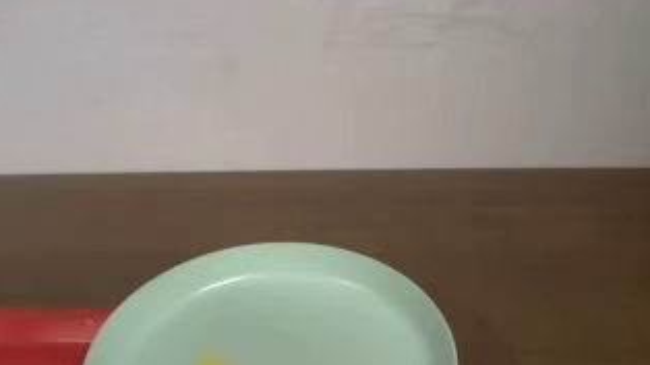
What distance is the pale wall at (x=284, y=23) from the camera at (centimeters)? ~57.5 cm
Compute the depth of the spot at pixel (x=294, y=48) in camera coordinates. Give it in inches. ~23.0 in
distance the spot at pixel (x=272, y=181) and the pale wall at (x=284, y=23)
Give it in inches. ~5.3 in
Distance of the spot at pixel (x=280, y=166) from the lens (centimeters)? ~62.8 cm
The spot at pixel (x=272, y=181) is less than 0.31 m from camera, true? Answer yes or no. no
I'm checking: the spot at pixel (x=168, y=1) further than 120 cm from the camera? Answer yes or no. no
